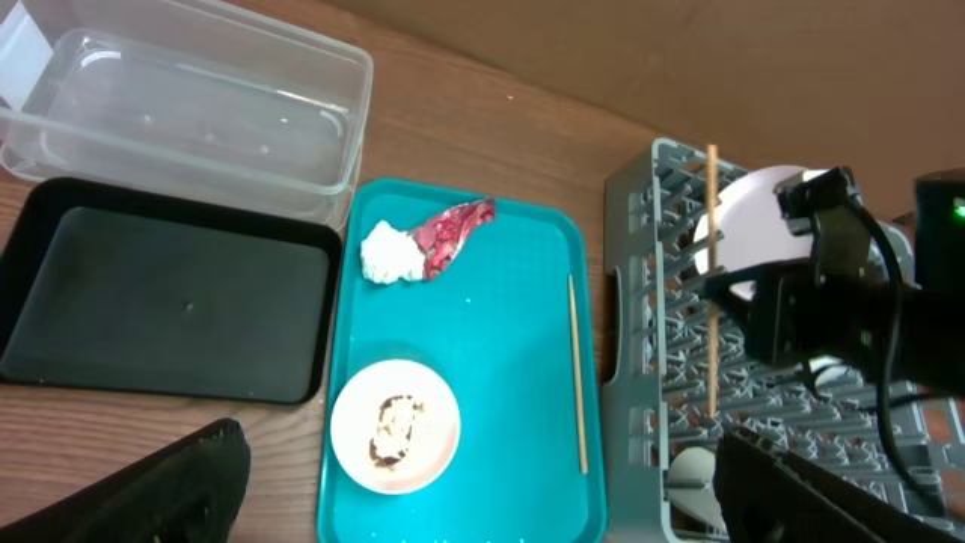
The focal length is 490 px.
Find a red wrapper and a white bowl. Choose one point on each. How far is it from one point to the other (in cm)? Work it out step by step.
Red wrapper: at (441, 236), depth ≈ 55.5 cm
White bowl: at (394, 377), depth ≈ 49.0 cm
Offset across the image ≈ 15.2 cm
Depth offset = 55.5 - 49.0 = 6.5 cm
Straight-line distance = √(offset across the image² + depth offset²) = √(15.2² + 6.5²) = 16.5 cm
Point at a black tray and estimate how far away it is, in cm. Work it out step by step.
Position in the image: (169, 291)
Edges: (154, 391), (178, 199)
Apparent span = √((178 - 154)² + (391 - 199)²) = 193 px
True span ≈ 18.3 cm
Depth = focal length · true span / apparent span = 490 · 18.3 / 193 = 46.5 cm
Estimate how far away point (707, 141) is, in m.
0.827
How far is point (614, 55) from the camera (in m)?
0.690
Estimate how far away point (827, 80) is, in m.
0.688
